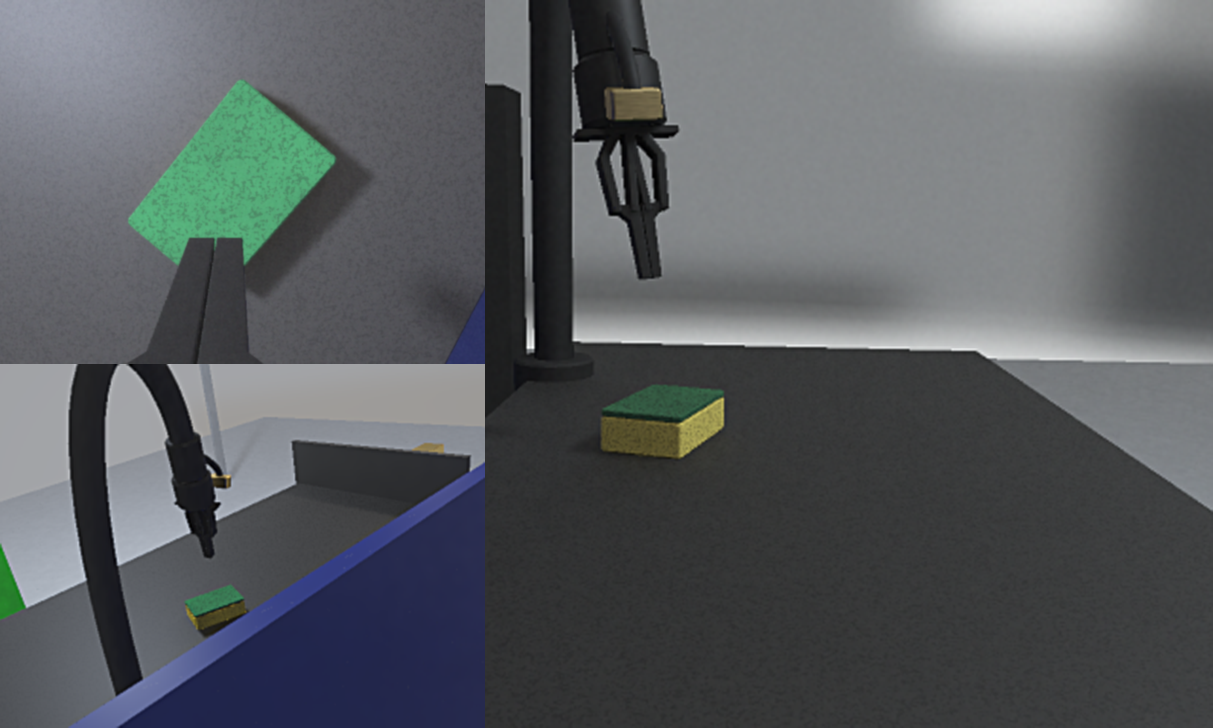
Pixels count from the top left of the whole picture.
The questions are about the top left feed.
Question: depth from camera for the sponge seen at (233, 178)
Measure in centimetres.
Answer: 23.7

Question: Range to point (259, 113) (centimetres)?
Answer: 23.0

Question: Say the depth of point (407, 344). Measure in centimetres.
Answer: 27.5

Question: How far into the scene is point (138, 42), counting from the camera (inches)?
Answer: 10.7

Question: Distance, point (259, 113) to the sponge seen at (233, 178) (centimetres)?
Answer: 4.0

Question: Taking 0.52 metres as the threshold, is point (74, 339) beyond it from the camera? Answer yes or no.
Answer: no

